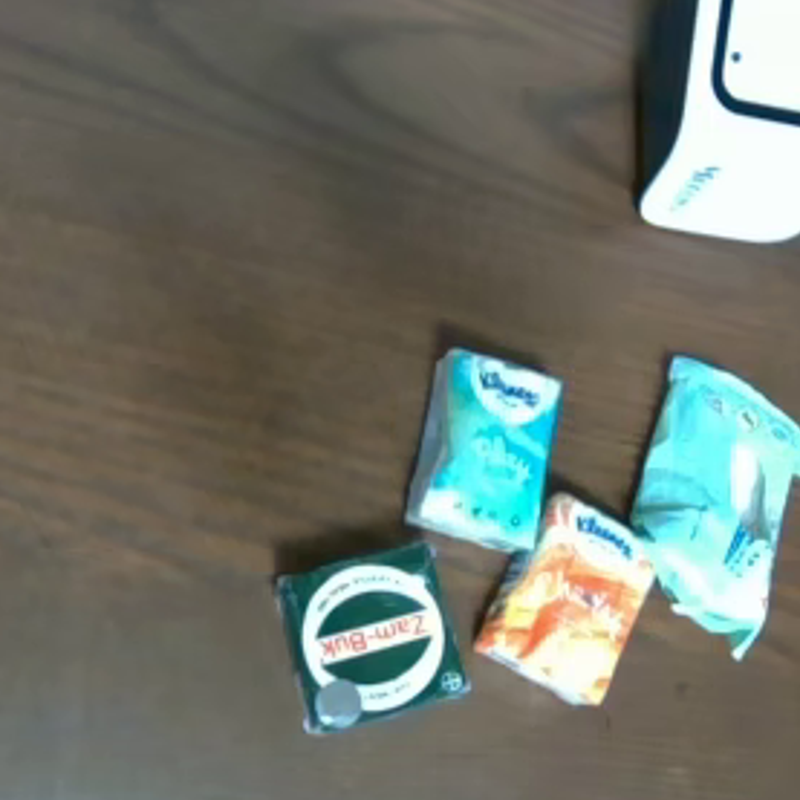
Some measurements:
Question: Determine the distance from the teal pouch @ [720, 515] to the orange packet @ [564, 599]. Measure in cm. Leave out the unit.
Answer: 7.6

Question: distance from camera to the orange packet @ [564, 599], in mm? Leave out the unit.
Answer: 375

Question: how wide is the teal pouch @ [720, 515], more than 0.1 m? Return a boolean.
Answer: False

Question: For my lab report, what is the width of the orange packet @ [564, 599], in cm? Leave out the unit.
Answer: 5.5

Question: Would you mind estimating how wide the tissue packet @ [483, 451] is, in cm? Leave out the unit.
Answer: 5.3

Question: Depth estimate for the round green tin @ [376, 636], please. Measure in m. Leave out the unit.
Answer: 0.363

